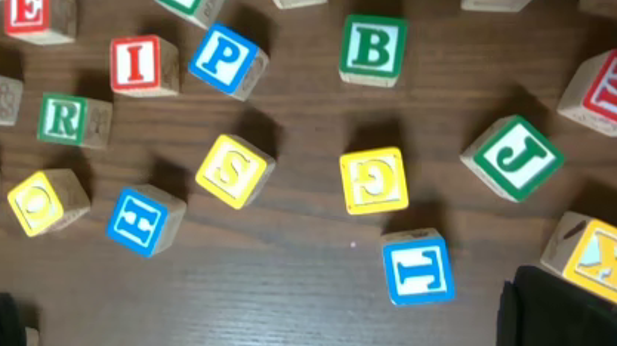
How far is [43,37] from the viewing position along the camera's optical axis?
0.907 feet

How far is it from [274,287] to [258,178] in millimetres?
72

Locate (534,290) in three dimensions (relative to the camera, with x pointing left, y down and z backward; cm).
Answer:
(-4.0, 2.1, -9.3)

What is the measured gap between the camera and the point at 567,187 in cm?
26.3

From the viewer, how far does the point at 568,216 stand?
25.8 centimetres

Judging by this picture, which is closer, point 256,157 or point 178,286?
point 256,157

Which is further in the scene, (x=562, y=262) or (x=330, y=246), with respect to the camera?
(x=330, y=246)

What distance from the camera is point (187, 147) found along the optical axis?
285 millimetres

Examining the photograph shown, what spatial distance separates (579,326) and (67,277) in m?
0.30

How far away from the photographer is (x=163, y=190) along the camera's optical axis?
0.29 m

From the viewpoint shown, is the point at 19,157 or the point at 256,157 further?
the point at 19,157

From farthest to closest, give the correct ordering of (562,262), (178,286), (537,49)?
(178,286)
(537,49)
(562,262)

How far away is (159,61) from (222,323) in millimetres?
158

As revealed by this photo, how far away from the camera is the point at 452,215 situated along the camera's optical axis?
0.27 metres

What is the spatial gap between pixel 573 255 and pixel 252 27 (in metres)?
0.20

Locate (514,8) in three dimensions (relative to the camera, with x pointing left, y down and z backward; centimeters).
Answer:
(-10.5, -8.5, -25.5)

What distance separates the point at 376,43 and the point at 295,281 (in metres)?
0.14

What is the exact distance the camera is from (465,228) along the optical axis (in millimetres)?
269

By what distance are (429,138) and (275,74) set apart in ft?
0.30

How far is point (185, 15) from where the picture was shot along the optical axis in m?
0.26

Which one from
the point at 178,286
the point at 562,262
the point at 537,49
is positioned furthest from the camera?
the point at 178,286

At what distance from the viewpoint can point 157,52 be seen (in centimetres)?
25.4

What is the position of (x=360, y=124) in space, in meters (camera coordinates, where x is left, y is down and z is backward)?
(-0.028, -0.027, -0.273)
